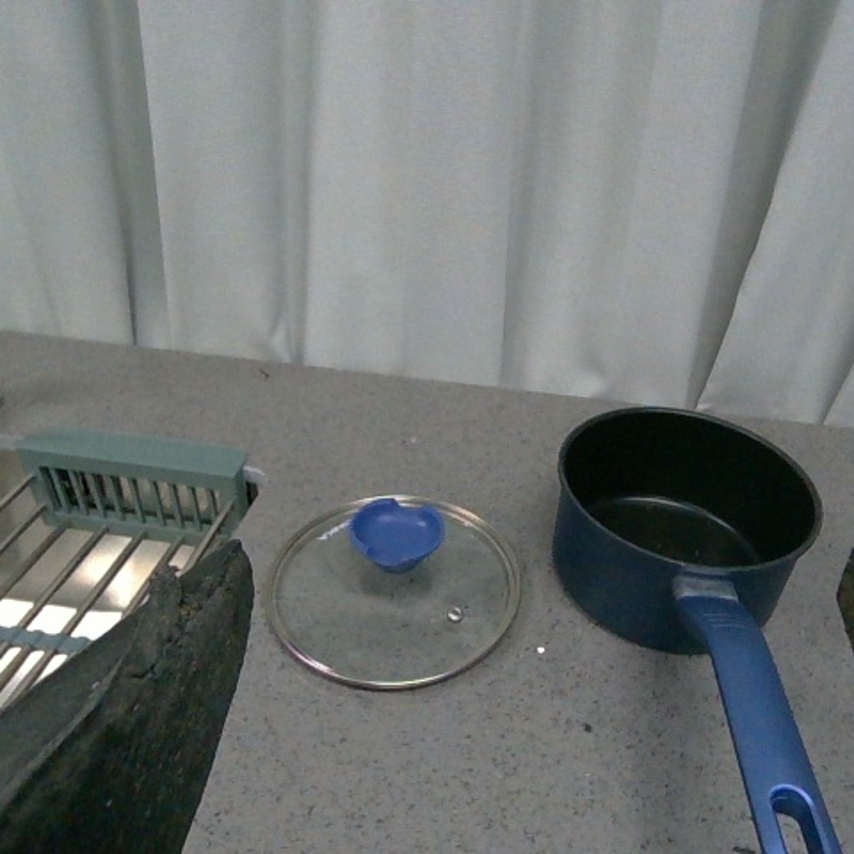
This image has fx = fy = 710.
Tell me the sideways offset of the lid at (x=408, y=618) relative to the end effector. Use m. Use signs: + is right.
-0.051

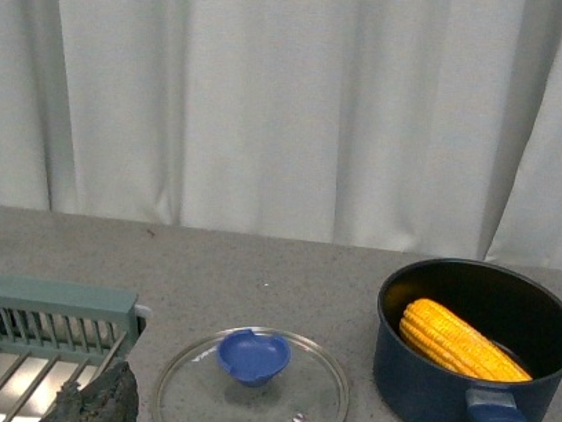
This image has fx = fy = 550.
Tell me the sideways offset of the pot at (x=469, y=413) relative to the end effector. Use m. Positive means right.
+0.102

